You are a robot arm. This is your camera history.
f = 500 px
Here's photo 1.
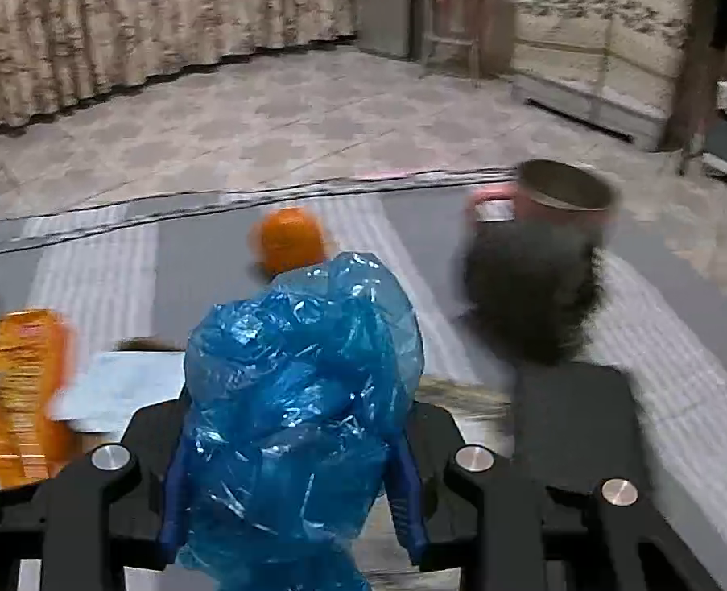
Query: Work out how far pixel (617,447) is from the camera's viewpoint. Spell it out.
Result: Two hundred fourteen millimetres.
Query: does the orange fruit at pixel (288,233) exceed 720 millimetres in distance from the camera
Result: No.
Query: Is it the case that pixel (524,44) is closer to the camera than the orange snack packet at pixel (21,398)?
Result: No.
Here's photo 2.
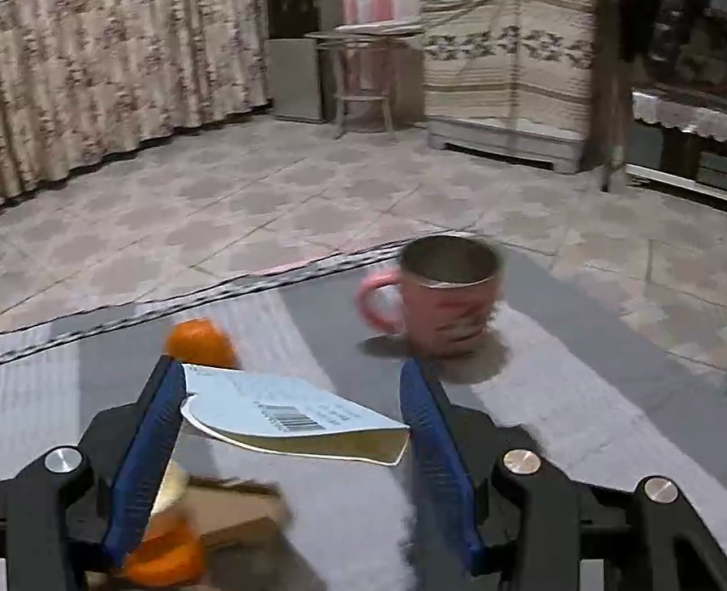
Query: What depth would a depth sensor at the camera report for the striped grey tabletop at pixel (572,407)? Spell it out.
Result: Three hundred twelve millimetres.
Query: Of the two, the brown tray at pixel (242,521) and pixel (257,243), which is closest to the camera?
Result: The brown tray at pixel (242,521).
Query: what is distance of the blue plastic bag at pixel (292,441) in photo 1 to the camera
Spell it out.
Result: Eighty-two millimetres.
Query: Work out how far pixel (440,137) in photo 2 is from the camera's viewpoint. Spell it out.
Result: Two thousand two hundred twenty-five millimetres.
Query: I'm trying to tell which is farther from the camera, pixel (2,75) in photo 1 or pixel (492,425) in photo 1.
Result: Pixel (2,75) in photo 1.
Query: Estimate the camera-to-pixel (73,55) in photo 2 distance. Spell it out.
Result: One thousand eight hundred twenty-six millimetres.
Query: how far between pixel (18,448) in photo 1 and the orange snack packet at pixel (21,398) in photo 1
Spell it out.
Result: Twenty-seven millimetres.
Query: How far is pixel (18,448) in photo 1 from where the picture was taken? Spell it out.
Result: One hundred seventy-nine millimetres.
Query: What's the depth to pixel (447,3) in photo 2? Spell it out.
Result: One thousand eight hundred forty-seven millimetres.
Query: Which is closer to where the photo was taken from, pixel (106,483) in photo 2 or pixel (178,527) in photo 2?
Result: Pixel (106,483) in photo 2.
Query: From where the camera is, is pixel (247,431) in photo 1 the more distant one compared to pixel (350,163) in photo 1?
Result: No.
